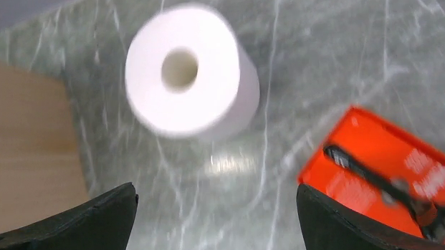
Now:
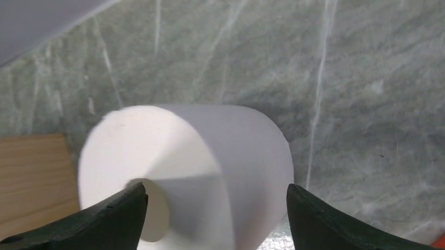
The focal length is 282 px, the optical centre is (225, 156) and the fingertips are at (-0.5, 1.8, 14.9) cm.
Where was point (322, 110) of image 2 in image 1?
[277, 46]
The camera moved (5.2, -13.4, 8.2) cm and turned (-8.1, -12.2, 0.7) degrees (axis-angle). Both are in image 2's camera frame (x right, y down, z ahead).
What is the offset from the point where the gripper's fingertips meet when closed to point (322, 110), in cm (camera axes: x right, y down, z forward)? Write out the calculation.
In image 1: (277, 46)
Lens distortion: small
With the camera's turn undone = (277, 46) rotated by (8.1, 12.2, -0.7) degrees = (347, -14)
Disparity in y = -14 - 110 = -124 px
Pixels from centre = -14 - 156 = -170 px
Depth = (focal length * move down - pixels from centre * move ahead) / disparity = (282 * (-13.4) - (-170) * 8.2) / (-124) = (-3778.8 - (-1394)) / (-124) = -2384.8 / (-124) = 19.2 cm
Right of the camera = (x - centre x) * depth / focal length = (322 - 225) * 19.2 / 282 = 6.6 cm
Down from the camera = (y - centre y) * depth / focal length = (110 - 156) * 19.2 / 282 = -3.1 cm
Offset = (right, down, depth) - fingertips = (6.6, -3.1, 19.2) - (-0.5, 1.8, 14.9) = (7.1, -4.9, 4.3) cm
Between the fingers? no
